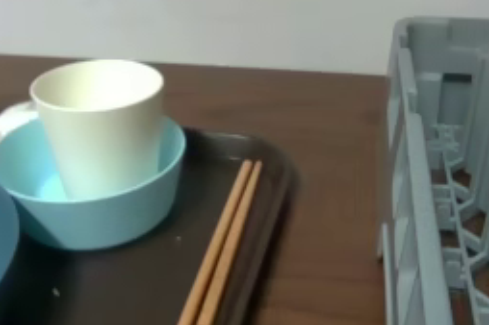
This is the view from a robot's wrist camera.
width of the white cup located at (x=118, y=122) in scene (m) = 0.065
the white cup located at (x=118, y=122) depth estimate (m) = 0.346
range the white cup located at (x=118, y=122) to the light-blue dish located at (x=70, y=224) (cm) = 6.4
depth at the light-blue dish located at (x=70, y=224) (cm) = 35.2
